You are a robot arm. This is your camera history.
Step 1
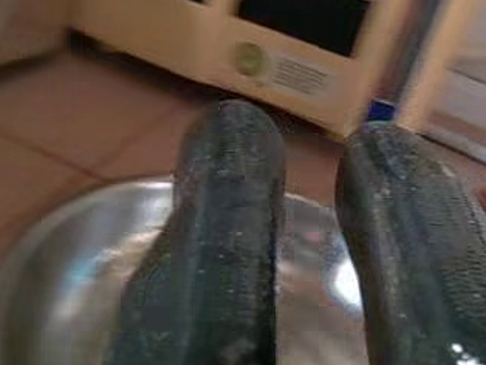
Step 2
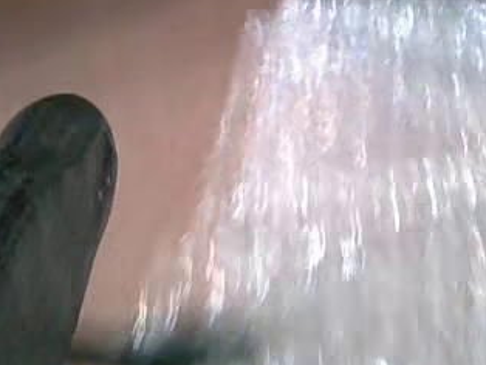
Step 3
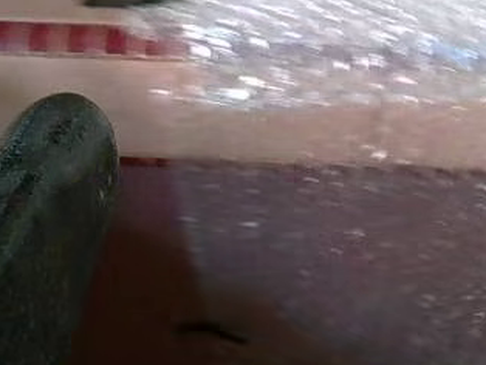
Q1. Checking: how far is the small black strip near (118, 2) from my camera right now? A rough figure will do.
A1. 323 mm

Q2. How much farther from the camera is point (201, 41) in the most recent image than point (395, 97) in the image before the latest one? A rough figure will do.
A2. 92 mm

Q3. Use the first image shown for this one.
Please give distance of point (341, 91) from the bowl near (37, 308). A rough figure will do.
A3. 198 mm

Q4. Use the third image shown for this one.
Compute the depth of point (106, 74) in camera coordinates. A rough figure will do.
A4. 305 mm

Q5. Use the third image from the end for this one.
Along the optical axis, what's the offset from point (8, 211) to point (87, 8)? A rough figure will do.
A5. 100 mm

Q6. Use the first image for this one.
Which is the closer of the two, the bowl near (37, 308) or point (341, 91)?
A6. The bowl near (37, 308)

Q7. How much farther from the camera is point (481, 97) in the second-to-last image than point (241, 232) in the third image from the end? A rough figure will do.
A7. 124 mm

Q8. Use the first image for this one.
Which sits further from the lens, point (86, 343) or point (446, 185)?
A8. Point (86, 343)

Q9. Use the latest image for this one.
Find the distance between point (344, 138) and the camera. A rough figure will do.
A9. 306 mm

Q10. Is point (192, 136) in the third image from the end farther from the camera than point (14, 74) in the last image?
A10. No

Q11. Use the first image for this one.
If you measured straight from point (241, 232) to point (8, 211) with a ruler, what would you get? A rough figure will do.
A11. 207 mm

